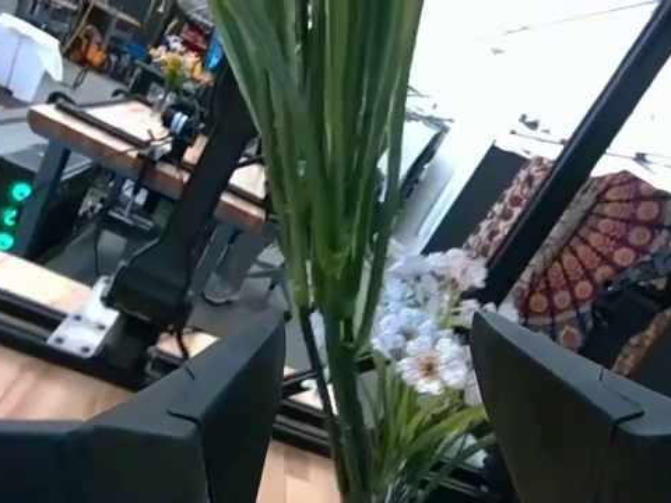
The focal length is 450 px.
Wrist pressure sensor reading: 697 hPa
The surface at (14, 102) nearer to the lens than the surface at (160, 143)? No
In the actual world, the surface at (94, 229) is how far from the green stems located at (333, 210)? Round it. Approximately 2.4 m
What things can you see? I can see green stems, white flowers, dark gripper fingers, wooden-topped tables, black metal rails and a patterned cloth.
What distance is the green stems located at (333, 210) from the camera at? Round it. Approximately 0.1 m
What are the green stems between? The two gripper fingers.
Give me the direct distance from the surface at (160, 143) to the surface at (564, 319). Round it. Approximately 2.1 m
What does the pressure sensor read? The wrist pressure sensor reads 697 hPa.
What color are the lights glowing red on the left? The glowing lights on the left are green, not red.
